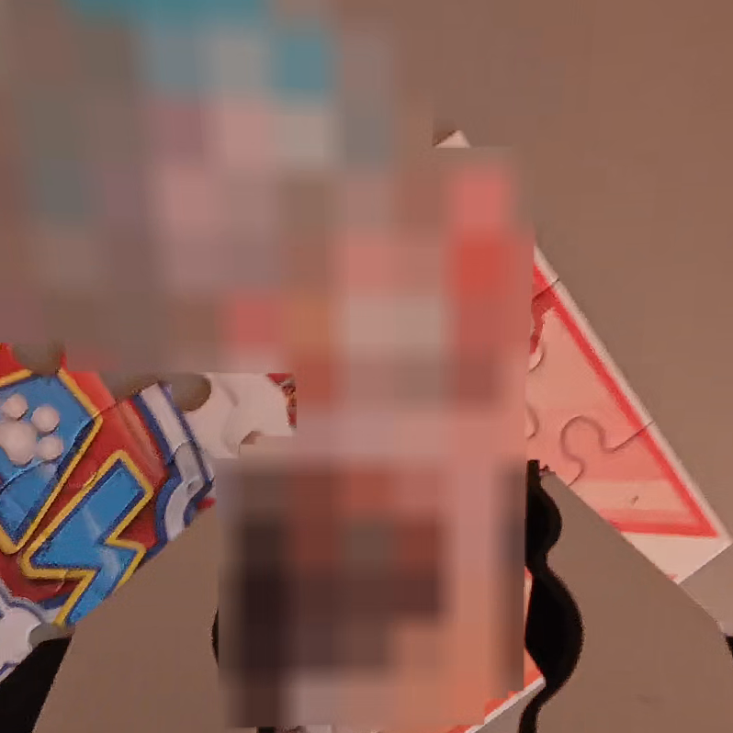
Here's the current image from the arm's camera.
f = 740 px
Could you tell me how far apart the spot at pixel 506,107 and the spot at pixel 62,580 really are (inches)? Leave out the unit.

5.9

In this photo, does the spot at pixel 506,107 lie less than 3.9 inches from the point the shot was taken from?

nope

How far back from the lens is the spot at pixel 116,424 (inches)? Leave out the unit.

7.0

The spot at pixel 729,417 — depth (inches)? Leave out the unit.

7.1

